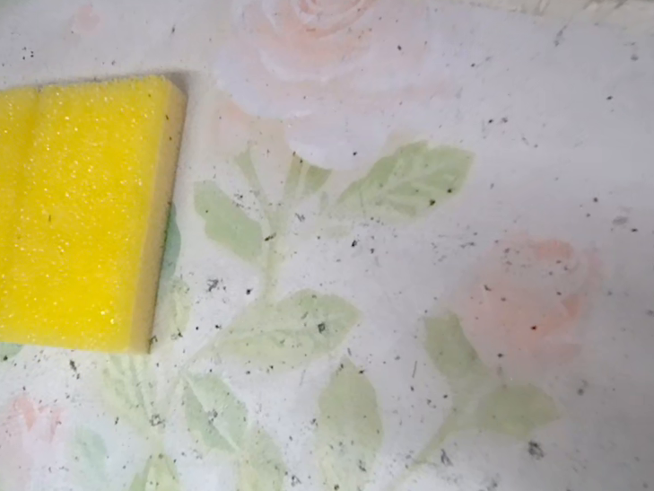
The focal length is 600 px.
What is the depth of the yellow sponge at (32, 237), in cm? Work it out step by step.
Physical span ≈ 11.3 cm
Edge pixels: (16, 341), (56, 86)
Span in pixels = √((56 − 16)² + (341 − 86)²) = 258 px
Depth = focal length × physical span / span in pixels = 600 × 11.3 / 258 = 26.3 cm
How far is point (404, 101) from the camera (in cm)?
24.5
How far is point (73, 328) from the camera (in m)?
0.25
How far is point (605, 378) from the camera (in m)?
0.20
